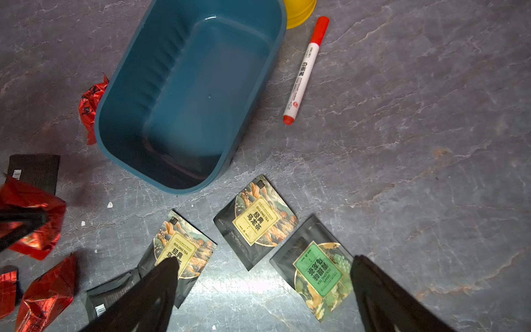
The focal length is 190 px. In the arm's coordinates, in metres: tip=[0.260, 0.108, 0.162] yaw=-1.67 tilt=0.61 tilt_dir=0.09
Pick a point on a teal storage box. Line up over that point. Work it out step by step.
Teal storage box: pixel (177, 104)
Spot straight below the gripper: (278, 220)
Gap right in the picture ≈ -0.146 m
Gap up in the picture ≈ 0.151 m
Picture right, in the arm's axes = (cos(yaw), sin(yaw)) = (cos(-1.67), sin(-1.67)) = (-0.099, -0.995)
Picture up, in the arm's axes = (-sin(yaw), cos(yaw)) = (0.995, -0.099)
Move = gap right × picture right + gap up × picture up = -0.146 × (-0.099, -0.995) + 0.151 × (0.995, -0.099) = (0.165, 0.130) m
New position = tip + move = (0.260, 0.108) + (0.165, 0.130) = (0.425, 0.238) m
Distance to move = √(0.165² + 0.130²) = 0.210 m
Lined up before the move (within 0.02 m)? 0.210 ≥ 0.02, so no
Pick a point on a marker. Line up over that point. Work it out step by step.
Marker: pixel (301, 82)
Spot straight below the gripper: (278, 220)
Gap right in the picture ≈ 0.032 m
Gap up in the picture ≈ 0.168 m
Picture right, in the arm's axes = (cos(yaw), sin(yaw)) = (cos(-1.67), sin(-1.67)) = (-0.099, -0.995)
Picture up, in the arm's axes = (-sin(yaw), cos(yaw)) = (0.995, -0.099)
Move = gap right × picture right + gap up × picture up = 0.032 × (-0.099, -0.995) + 0.168 × (0.995, -0.099) = (0.164, -0.048) m
New position = tip + move = (0.260, 0.108) + (0.164, -0.048) = (0.424, 0.060) m
Distance to move = √(0.164² + (-0.048)²) = 0.171 m
Lined up before the move (within 0.02 m)? 0.171 ≥ 0.02, so no
